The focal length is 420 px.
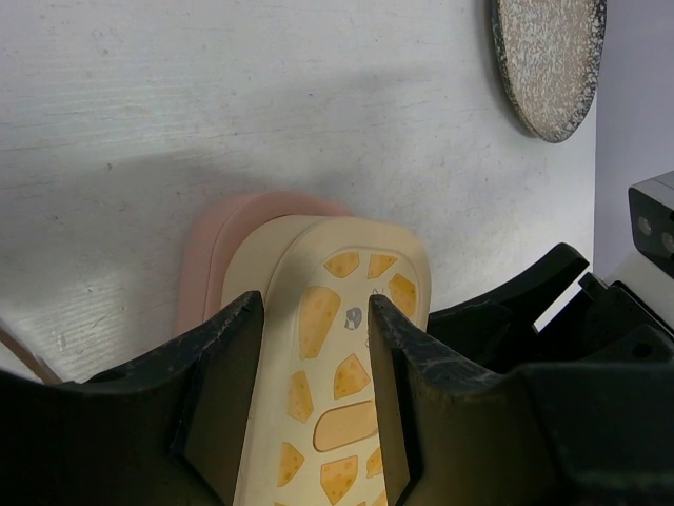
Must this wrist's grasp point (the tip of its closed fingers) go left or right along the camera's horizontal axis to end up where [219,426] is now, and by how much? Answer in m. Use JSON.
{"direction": "left", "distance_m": 0.021}

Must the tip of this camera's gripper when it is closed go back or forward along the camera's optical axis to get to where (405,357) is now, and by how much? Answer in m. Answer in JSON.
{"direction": "back", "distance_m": 0.062}

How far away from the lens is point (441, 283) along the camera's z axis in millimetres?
399

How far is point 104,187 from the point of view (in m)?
0.20

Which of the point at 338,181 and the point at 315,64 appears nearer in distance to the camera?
the point at 315,64

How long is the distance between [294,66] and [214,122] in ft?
0.23

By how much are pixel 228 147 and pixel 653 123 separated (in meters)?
0.66

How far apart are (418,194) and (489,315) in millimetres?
151

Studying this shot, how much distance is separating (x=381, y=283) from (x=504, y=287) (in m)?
0.10

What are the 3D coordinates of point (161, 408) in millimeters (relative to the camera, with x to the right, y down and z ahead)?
(-26, 24, 65)

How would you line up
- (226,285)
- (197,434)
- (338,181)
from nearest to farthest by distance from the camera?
(197,434) < (226,285) < (338,181)

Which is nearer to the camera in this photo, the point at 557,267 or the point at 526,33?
the point at 557,267

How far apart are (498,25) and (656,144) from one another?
40.5 centimetres

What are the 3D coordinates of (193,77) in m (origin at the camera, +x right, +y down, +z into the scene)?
(-0.073, -0.097, 0.222)

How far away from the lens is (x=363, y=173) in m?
0.31

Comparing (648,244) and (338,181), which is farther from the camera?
(338,181)

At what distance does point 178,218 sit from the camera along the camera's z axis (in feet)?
0.74

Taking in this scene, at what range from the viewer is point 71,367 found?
201 mm

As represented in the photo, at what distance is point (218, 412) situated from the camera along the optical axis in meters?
0.10

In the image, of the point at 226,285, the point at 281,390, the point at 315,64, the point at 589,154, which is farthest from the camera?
the point at 589,154

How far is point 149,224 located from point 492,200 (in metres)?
0.35

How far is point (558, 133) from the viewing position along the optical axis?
488 mm

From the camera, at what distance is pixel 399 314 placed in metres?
0.12

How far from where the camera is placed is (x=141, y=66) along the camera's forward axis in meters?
0.20

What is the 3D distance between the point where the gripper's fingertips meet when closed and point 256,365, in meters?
0.03

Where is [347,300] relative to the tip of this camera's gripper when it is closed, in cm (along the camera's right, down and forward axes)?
(1.3, 0.2, 2.9)

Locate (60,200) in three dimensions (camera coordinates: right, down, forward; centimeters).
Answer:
(-12.5, -2.6, 19.0)
